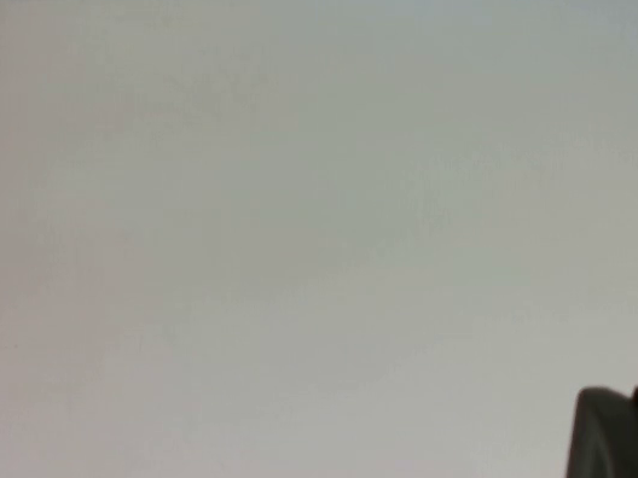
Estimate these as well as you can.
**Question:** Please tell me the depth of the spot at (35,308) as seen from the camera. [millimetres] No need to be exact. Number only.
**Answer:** 403

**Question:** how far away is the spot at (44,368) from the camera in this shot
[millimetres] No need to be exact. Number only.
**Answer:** 384

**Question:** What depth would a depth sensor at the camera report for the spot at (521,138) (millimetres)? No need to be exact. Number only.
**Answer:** 567

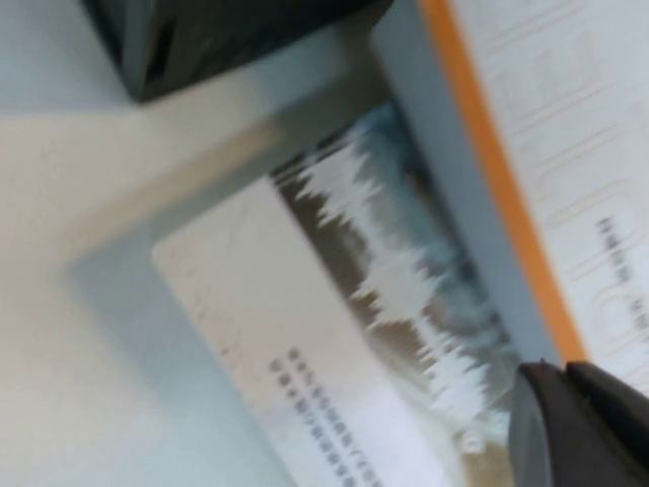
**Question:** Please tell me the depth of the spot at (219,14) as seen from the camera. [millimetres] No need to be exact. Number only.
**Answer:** 106

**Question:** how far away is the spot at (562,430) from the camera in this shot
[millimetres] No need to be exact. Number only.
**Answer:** 87

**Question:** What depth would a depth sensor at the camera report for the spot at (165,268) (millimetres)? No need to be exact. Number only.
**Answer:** 125

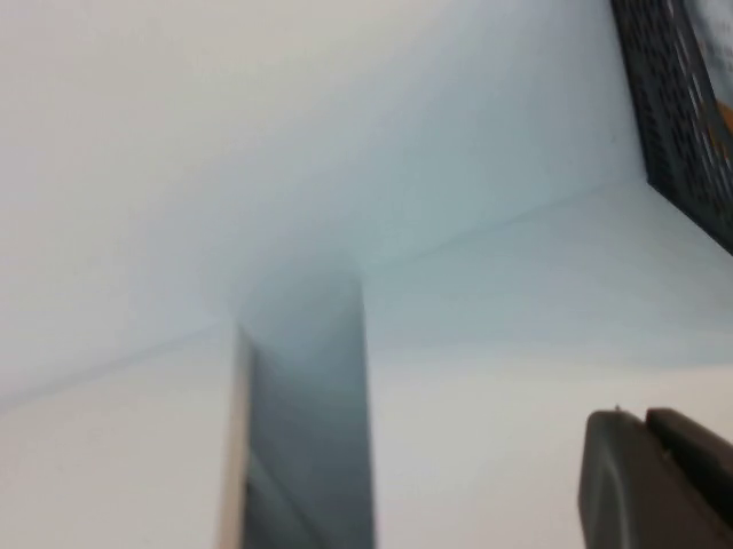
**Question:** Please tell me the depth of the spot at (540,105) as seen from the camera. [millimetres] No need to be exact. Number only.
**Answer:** 632

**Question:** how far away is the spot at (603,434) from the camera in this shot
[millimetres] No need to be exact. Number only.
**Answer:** 104

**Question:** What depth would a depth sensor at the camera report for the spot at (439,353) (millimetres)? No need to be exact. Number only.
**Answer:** 585

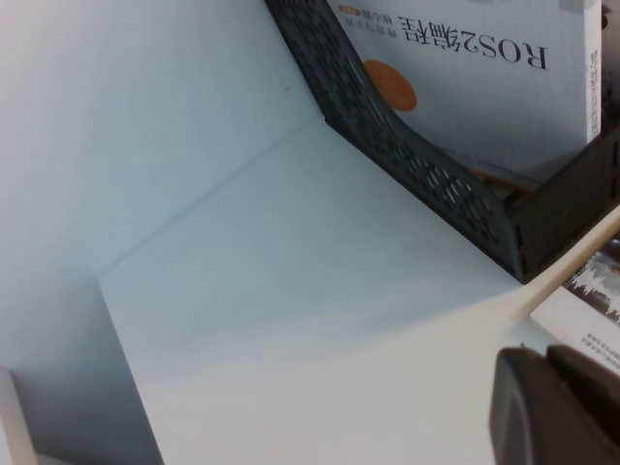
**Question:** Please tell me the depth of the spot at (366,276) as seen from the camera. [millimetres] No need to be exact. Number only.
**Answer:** 518

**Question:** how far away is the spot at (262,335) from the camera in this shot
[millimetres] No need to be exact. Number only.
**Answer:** 530

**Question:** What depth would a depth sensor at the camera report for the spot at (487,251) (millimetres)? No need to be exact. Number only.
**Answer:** 462

